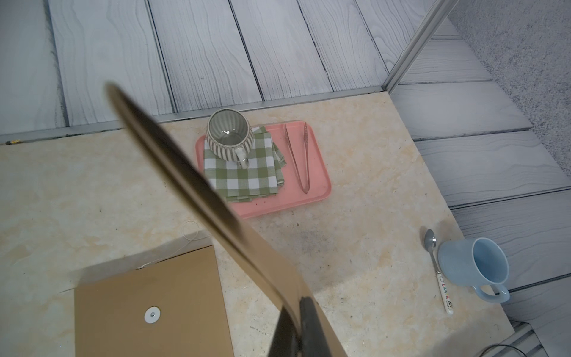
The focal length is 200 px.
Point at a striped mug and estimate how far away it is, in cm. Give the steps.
Location: (229, 130)
Endpoints: (225, 160), (234, 110)
Apparent size = sqrt((234 - 225)**2 + (160 - 110)**2) = 51 px
True size ~ 10.7 cm
Distance = focal length * true size / apparent size = 200 * 10.7 / 51 = 42.0 cm
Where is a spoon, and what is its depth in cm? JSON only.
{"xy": [429, 237], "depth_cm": 50.7}
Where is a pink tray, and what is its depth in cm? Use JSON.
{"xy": [290, 197], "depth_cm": 48.1}
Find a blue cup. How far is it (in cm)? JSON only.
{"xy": [473, 261], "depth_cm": 42.3}
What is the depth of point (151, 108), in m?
0.475
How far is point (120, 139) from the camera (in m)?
0.459
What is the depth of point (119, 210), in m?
0.409
